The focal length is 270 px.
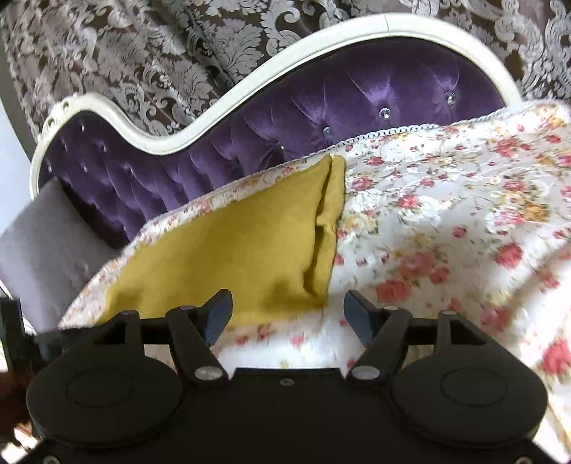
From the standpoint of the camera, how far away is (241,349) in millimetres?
178

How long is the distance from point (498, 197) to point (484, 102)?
192 millimetres

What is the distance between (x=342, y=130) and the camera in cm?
36.1

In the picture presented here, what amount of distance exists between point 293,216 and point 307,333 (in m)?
0.127

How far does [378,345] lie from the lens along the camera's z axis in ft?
0.224

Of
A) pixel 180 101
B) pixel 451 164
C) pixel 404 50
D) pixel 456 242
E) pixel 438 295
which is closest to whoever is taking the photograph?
pixel 438 295

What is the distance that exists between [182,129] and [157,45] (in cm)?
20.6

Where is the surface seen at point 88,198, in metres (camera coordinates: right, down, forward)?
(-0.608, -0.107, 0.638)

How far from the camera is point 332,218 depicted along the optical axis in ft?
0.751

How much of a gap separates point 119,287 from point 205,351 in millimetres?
410

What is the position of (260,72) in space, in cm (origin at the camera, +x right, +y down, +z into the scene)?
(-4.8, -27.0, 38.7)

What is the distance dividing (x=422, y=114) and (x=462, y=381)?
0.348 meters

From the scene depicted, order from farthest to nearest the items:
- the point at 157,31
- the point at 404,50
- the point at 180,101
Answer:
the point at 180,101
the point at 157,31
the point at 404,50

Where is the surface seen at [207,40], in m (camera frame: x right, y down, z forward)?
(-0.161, -0.382, 0.405)

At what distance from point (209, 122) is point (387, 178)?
0.381m

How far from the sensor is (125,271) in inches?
16.68

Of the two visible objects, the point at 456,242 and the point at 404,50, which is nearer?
the point at 456,242

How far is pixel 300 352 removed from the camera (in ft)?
0.511

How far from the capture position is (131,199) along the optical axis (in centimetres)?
64.5

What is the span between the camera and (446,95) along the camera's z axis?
274mm

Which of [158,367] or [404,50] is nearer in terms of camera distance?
[158,367]

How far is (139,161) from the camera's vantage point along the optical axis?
602 millimetres

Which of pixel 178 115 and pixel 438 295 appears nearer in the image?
pixel 438 295
